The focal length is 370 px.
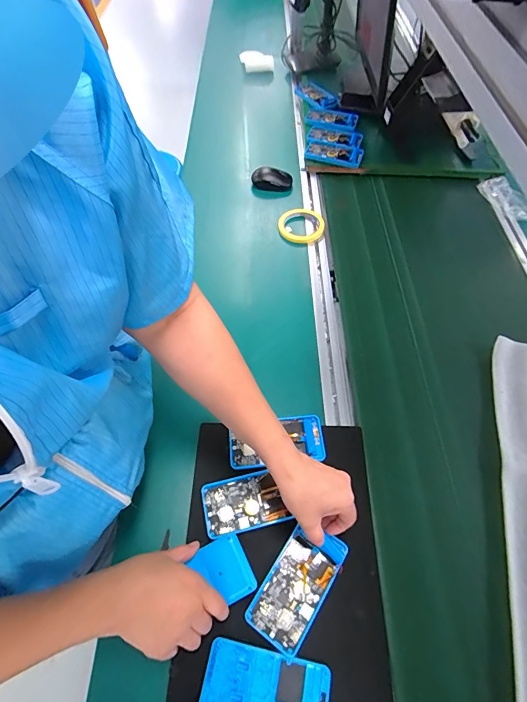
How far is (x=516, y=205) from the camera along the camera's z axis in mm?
845

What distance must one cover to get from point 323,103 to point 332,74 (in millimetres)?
145

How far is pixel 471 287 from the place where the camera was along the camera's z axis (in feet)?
2.384

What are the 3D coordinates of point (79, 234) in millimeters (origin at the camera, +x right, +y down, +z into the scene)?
(-112, -71, 226)

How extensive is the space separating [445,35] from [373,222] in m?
0.569

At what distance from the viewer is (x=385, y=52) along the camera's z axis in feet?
2.733

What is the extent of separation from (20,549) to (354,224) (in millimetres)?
808

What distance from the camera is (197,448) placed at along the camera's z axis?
0.559 metres

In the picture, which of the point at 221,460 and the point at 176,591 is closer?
the point at 176,591

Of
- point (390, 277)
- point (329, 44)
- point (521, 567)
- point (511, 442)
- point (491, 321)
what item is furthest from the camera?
point (329, 44)

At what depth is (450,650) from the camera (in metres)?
0.454

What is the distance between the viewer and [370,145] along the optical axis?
1.039m

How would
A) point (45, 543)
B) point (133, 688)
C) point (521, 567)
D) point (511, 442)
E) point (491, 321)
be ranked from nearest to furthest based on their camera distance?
point (45, 543) < point (133, 688) < point (521, 567) < point (511, 442) < point (491, 321)

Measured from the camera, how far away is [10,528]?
0.992 feet

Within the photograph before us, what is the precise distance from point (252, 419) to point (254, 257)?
1.525ft

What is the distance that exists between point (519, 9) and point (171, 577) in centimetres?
52.1

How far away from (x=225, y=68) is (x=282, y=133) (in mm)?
420

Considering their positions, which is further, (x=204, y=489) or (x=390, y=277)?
(x=390, y=277)

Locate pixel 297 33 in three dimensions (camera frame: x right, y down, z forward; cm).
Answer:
(10.8, -102.4, 119.3)

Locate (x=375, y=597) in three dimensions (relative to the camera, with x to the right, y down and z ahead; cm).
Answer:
(14.1, 30.9, 46.4)

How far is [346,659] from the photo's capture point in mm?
432

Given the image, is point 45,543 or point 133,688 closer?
point 45,543

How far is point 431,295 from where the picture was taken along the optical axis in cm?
72.0
